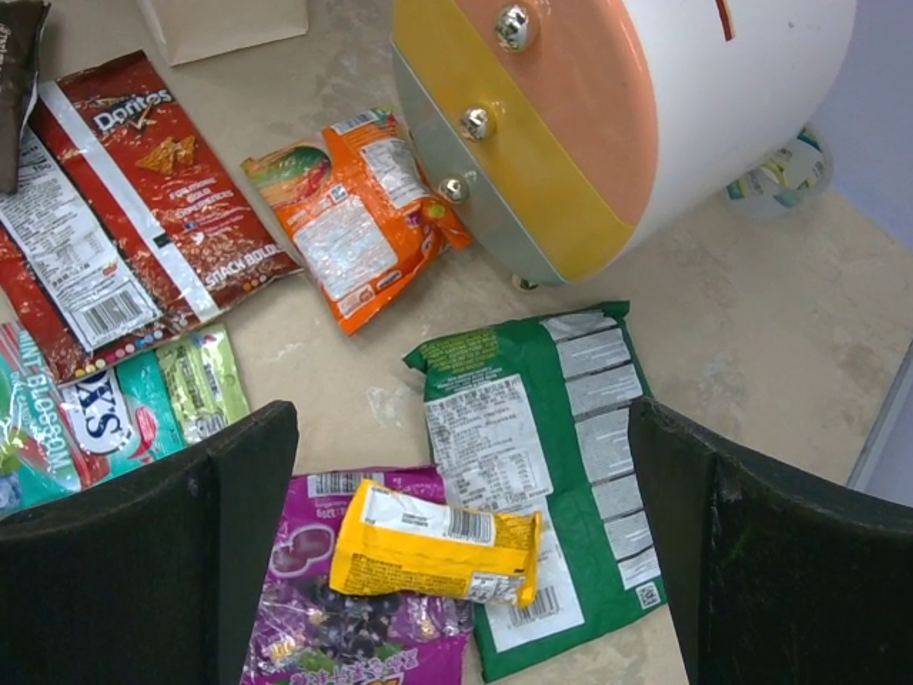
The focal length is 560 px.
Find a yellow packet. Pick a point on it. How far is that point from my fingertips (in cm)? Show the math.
Where the fingertips would meet: at (461, 409), depth ≈ 15.0 cm
Yellow packet: at (401, 543), depth ≈ 32.6 cm
Ahead = object depth − fingertip depth = 32.6 − 15.0 = 17.6 cm
Right of the fingertips ≈ -3.7 cm
Down from the fingertips ≈ 9.7 cm
Total distance = √(ahead² + right² + down²) = √(17.6² + (-3.7)² + 9.7²) = 20.4 cm
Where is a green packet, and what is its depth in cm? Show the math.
Pixel: (531, 396)
Edge pixels: (514, 321), (592, 638)
Apparent size = √((592 − 514)² + (638 − 321)²) = 326 px
Physical size ≈ 23.3 cm
Distance = focal length × physical size ÷ apparent size = 560 × 23.3 ÷ 326 = 40.0 cm
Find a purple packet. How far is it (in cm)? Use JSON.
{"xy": [318, 635], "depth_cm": 31.9}
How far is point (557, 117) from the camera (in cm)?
29.3
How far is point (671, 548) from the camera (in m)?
0.120
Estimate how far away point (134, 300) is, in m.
0.386
